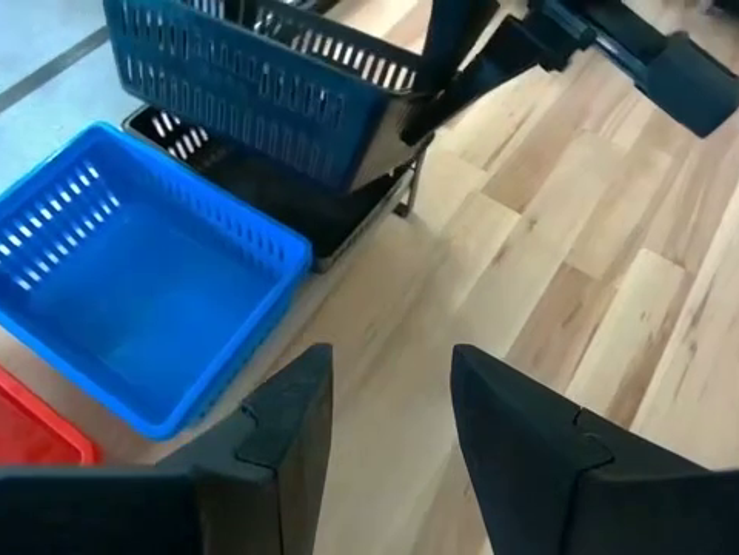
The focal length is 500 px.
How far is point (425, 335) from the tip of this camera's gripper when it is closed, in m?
0.242

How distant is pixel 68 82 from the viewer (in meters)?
1.583

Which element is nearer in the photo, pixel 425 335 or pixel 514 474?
pixel 514 474

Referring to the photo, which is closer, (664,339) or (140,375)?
(140,375)

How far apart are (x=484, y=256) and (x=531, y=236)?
0.044m

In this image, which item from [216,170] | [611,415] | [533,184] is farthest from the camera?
[533,184]

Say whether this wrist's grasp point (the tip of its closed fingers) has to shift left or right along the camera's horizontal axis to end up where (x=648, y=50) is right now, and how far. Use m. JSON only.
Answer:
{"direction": "right", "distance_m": 0.102}

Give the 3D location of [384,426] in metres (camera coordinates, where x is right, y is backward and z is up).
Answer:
(0.009, -0.318, -0.095)

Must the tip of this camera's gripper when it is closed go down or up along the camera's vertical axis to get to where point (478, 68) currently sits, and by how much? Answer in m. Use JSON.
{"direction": "up", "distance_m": 0.124}

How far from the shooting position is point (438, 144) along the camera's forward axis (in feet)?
1.420

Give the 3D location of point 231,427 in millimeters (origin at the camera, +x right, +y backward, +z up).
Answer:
(-19, -67, -20)

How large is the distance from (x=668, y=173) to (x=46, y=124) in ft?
5.551

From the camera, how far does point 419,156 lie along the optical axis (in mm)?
338

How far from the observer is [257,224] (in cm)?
26.0

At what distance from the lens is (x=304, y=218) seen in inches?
14.07

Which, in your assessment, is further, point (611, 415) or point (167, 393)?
point (611, 415)

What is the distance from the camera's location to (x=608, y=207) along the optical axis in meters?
0.410

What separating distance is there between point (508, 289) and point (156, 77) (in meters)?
0.269

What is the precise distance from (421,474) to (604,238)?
233 mm

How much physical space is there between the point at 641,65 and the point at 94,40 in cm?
195.6

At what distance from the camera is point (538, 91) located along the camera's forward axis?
0.470m

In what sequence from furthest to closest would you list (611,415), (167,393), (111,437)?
(611,415), (111,437), (167,393)

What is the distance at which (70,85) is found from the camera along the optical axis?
1.577 metres

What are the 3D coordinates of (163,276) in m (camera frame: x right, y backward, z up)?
(-0.127, -0.305, 0.000)

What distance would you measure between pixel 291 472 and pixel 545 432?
34 millimetres

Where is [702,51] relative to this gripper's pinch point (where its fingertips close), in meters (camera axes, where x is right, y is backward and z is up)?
(0.123, -0.088, 0.108)

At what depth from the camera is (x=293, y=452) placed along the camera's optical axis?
6.2cm
